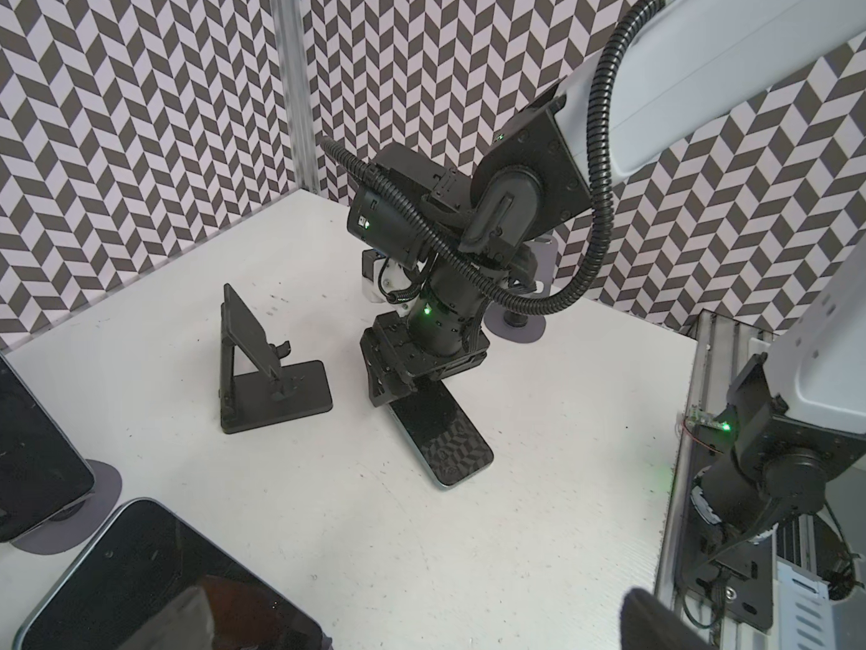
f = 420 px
Does the black folding phone stand at (268, 396) appear on the right-hand side relative to the gripper? Reply YES or NO.
NO
How far past the fingertips, in the pointing direction, is the black folding phone stand at (268, 396)?
13.0 inches along the approach axis.
